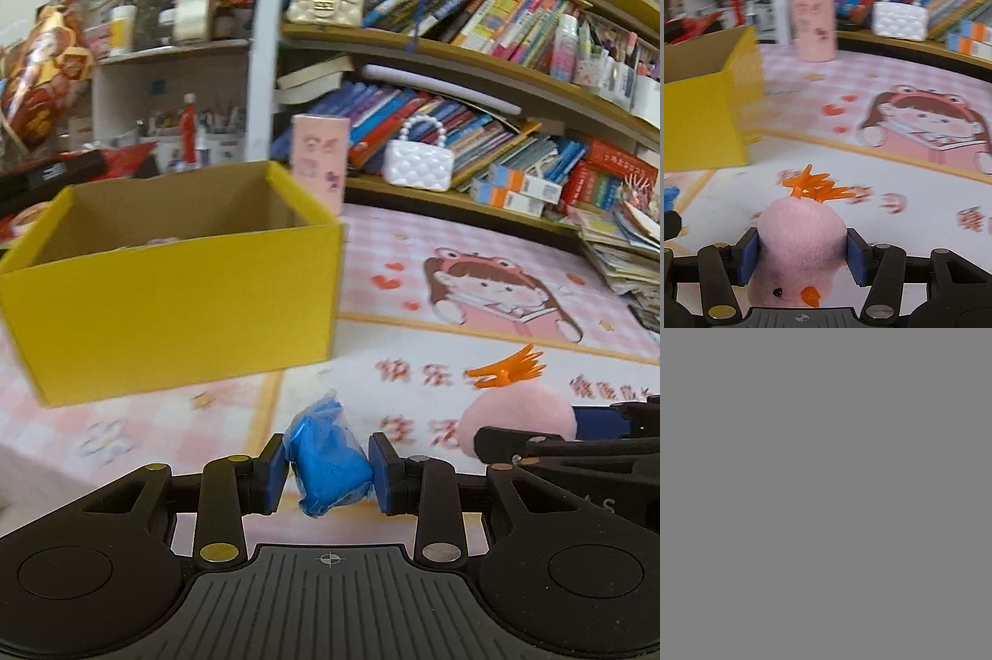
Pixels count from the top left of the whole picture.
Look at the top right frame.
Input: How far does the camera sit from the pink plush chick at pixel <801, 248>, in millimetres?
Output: Estimated at 117 millimetres.
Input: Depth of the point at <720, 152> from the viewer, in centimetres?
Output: About 28.3 centimetres.
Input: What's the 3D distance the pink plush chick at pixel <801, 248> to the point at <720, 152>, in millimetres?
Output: ~204 millimetres
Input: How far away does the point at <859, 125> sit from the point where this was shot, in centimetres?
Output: Depth: 36.7 centimetres.
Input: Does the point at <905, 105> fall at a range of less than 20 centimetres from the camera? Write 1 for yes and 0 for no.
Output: 0
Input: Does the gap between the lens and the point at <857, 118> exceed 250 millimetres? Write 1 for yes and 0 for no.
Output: 1
